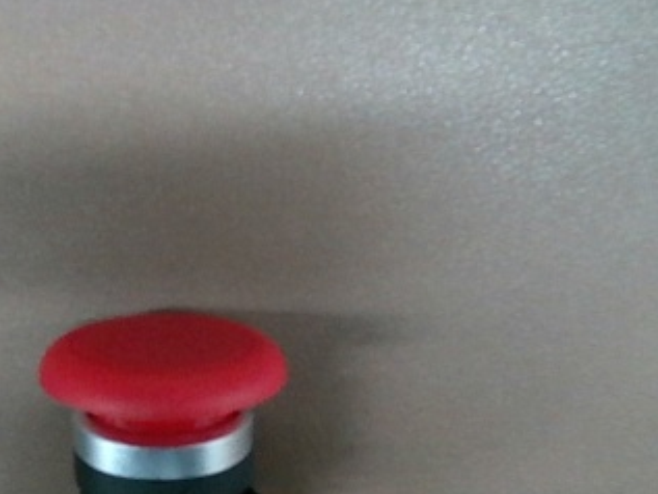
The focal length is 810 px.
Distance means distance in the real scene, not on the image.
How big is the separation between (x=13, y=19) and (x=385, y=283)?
7.9 centimetres

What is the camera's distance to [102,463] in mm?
121

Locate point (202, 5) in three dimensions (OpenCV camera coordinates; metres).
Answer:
(-0.021, -0.040, 0.138)

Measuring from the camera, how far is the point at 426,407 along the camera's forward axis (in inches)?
5.86

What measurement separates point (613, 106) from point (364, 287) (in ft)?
0.163

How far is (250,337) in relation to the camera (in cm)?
13.7

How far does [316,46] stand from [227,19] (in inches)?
0.61

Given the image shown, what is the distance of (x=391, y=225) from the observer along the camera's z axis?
0.144m

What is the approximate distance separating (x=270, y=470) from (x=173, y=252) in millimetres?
45

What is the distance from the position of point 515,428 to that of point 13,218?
0.099m

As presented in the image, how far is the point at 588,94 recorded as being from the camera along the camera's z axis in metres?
0.143

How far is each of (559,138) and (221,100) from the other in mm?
57

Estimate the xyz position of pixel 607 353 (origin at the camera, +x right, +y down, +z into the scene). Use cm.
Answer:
(4.8, 1.9, 14.9)

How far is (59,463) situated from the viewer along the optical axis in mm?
147

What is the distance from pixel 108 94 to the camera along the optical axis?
0.139m

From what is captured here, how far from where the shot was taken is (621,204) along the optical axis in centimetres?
14.6

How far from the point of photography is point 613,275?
147mm

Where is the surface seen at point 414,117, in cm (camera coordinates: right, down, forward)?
(1.4, -2.1, 14.2)
